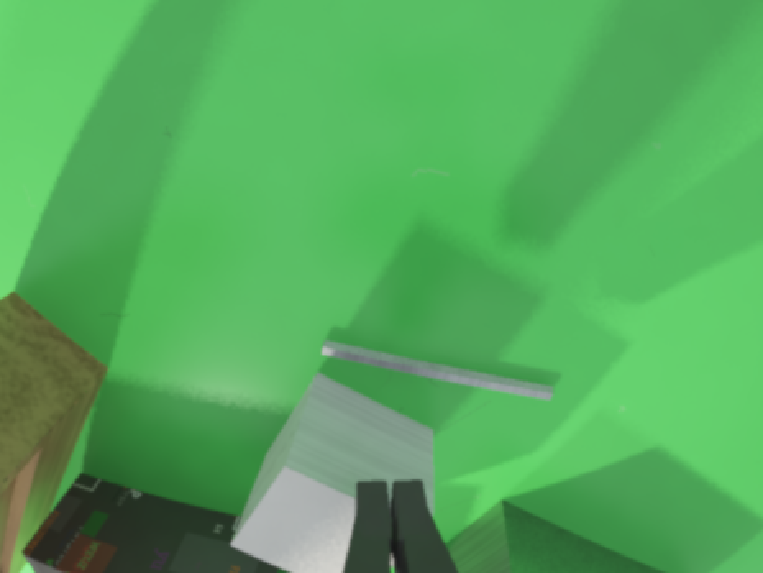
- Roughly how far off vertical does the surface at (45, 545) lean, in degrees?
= 0
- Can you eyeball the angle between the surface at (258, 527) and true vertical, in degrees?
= 90
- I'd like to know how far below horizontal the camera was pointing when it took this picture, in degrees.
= 67
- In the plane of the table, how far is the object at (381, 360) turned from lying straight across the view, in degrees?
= 12
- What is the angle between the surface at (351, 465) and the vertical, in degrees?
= 0
